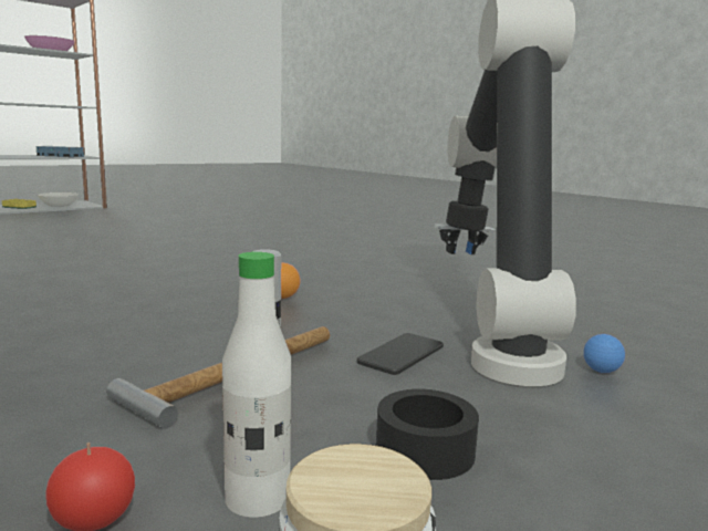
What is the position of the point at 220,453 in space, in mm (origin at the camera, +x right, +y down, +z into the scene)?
(-141, 198, 609)

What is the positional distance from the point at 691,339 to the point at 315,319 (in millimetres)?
668

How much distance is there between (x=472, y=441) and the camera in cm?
58.8

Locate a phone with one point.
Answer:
[399,353]

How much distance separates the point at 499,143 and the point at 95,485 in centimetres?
66.5

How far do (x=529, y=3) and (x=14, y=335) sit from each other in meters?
0.931

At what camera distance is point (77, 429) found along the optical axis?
2.116 feet

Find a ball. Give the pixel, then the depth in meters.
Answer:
[604,353], 0.826 meters

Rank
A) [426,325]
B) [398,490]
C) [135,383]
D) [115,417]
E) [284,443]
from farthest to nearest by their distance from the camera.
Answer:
[426,325] → [135,383] → [115,417] → [284,443] → [398,490]

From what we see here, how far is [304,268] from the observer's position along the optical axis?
4.713ft

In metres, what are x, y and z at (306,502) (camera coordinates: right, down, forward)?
(-0.024, 0.119, 0.289)

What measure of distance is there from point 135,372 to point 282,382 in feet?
1.288

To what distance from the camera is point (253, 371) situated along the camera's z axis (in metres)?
0.479

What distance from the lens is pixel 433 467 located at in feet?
1.871

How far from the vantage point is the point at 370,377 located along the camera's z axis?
0.808m

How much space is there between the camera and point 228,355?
0.490m

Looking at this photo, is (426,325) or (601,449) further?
(426,325)

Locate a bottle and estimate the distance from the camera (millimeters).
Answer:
[257, 396], 484 millimeters

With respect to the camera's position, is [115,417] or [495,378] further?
[495,378]

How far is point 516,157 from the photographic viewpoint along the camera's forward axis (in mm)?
811
